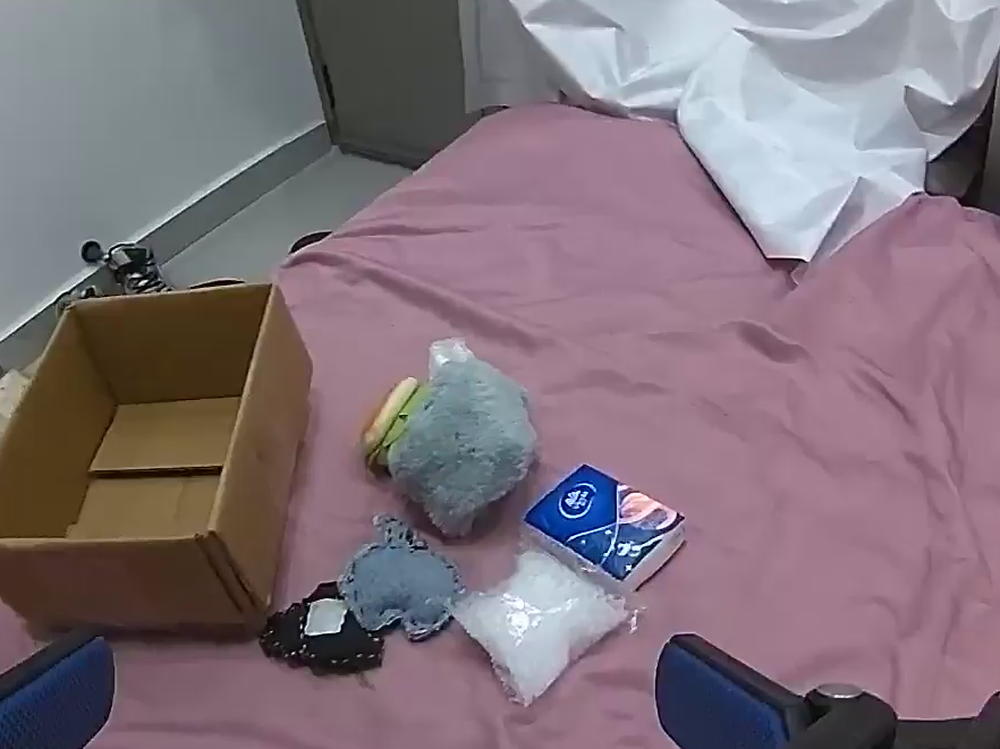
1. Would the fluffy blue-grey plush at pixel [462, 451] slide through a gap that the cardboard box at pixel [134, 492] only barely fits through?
Yes.
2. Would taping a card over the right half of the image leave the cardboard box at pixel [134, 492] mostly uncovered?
Yes.
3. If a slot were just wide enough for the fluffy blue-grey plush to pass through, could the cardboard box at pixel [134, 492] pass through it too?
No.
